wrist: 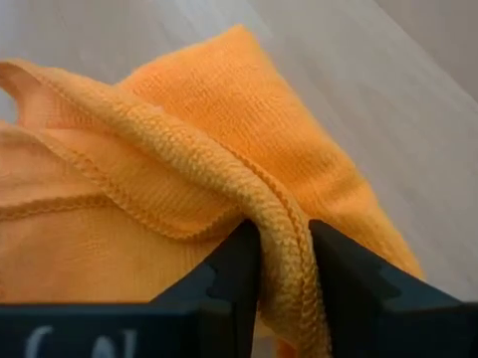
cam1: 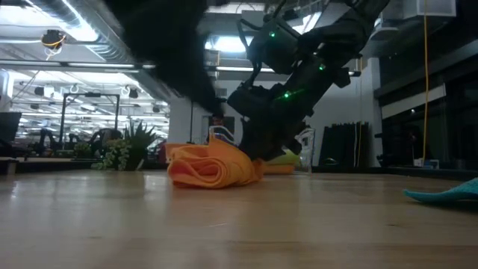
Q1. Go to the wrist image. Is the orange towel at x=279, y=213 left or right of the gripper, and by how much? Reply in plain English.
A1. About 0.5 centimeters left, I think.

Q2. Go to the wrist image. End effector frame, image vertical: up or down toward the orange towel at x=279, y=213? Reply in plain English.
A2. Up in the wrist-cam view.

